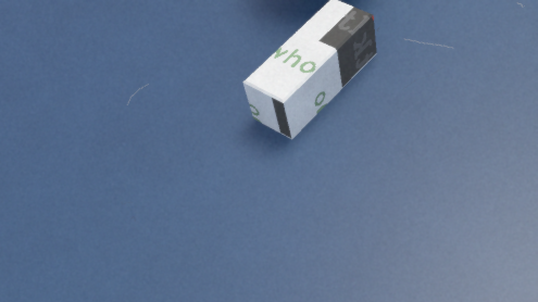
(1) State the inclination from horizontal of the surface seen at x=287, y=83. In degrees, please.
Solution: 0
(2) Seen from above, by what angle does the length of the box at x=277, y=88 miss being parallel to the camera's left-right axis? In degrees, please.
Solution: 49
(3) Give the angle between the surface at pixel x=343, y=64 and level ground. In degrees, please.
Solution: 90
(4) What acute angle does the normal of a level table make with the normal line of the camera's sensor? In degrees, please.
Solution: 41
